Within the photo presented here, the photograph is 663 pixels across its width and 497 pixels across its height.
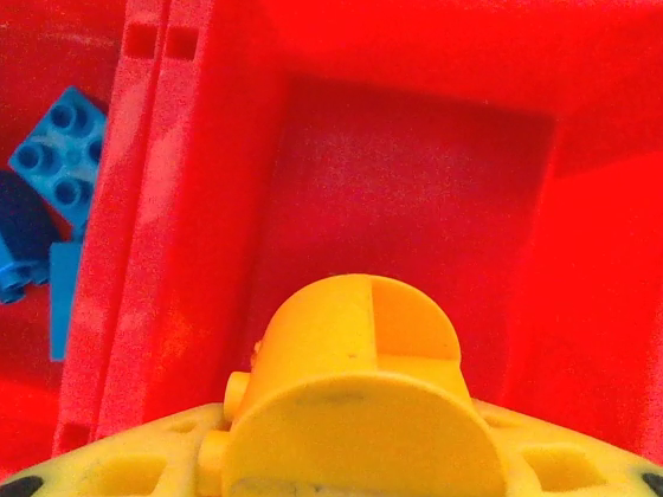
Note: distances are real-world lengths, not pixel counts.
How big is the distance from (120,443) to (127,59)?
0.08 meters

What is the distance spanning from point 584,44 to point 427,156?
0.06 meters

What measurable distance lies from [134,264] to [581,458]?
90 mm

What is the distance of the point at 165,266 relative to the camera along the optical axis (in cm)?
10.3

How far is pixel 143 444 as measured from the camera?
7.2 cm

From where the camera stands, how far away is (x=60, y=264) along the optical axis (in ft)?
0.48

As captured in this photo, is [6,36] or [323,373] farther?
[6,36]

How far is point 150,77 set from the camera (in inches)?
3.96

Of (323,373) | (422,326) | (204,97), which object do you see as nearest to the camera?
(323,373)

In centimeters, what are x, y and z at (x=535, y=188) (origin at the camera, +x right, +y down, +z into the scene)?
(7.3, -2.1, 16.6)

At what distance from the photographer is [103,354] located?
4.00 inches

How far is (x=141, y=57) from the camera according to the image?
101 millimetres

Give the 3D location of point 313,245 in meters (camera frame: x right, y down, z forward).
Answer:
(-0.007, -0.001, 0.174)

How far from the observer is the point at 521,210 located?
167 millimetres

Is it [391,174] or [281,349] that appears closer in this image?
[281,349]

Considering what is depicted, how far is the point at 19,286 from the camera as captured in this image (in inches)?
6.71

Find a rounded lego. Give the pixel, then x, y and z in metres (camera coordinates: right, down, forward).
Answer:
[358,400], at (0.003, 0.019, 0.058)

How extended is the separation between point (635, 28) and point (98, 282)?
13.4 centimetres

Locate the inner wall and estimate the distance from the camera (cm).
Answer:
(223, 211), 13.2 cm
